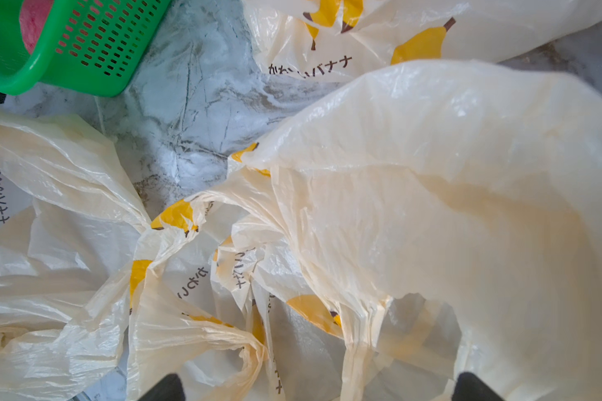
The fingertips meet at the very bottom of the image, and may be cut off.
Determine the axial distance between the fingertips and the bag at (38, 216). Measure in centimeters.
21.1 cm
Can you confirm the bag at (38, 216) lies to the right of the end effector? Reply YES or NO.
NO
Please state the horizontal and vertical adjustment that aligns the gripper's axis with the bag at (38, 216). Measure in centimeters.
31.0 cm to the left / 3.5 cm down
